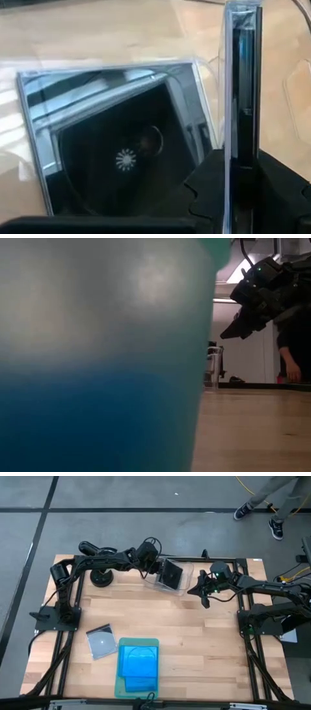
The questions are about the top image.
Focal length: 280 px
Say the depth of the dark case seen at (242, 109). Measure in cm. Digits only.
8.1
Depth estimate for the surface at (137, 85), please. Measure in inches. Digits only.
9.6
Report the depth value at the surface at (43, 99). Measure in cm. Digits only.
20.7
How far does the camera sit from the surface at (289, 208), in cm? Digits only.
5.8
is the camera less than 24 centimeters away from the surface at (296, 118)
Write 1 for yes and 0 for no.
0
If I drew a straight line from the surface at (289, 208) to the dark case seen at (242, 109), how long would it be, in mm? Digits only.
32
